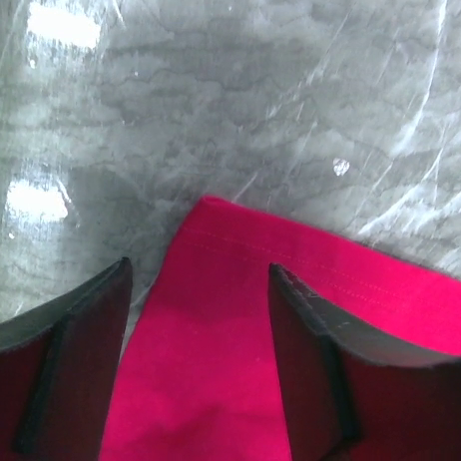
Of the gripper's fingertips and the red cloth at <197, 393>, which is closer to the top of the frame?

the gripper's fingertips

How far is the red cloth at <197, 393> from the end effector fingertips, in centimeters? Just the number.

6.3

